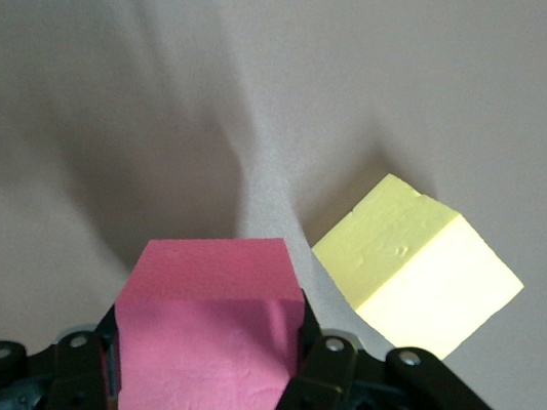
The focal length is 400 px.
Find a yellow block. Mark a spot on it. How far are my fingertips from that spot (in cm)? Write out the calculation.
Where the fingertips would meet: at (215, 318), depth ~ 16.4 cm
Yellow block: at (419, 278), depth ~ 17.4 cm
Forward = object depth - fingertip depth = 17.4 - 16.4 = 1.0 cm
Right of the fingertips ~ 8.9 cm
Down from the fingertips ~ -1.4 cm
Distance = sqrt(forward**2 + right**2 + down**2) = sqrt(1.0**2 + 8.9**2 + (-1.4)**2) = 9.1 cm
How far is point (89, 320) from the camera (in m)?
0.220
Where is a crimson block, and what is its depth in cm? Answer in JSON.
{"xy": [207, 328], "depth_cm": 12.5}
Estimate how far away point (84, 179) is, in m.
0.196
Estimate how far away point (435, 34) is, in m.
0.203
